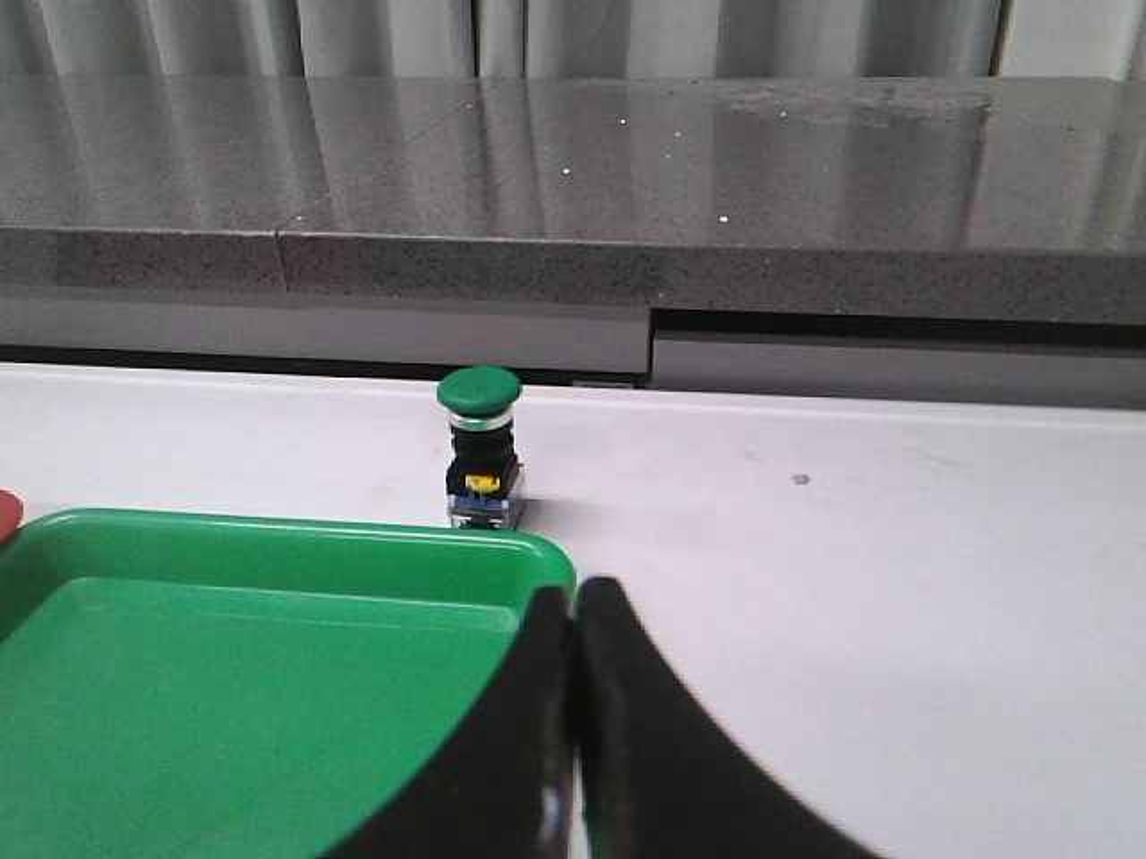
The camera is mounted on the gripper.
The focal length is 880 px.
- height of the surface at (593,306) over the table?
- Around 5.9 cm
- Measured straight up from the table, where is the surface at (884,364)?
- Around 2.2 cm
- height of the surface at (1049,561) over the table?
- Around 0.0 cm
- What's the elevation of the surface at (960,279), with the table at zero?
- Around 8.2 cm
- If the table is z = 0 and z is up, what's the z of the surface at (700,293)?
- Around 7.0 cm
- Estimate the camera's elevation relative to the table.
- Around 25.9 cm
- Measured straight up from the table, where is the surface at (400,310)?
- Around 4.6 cm
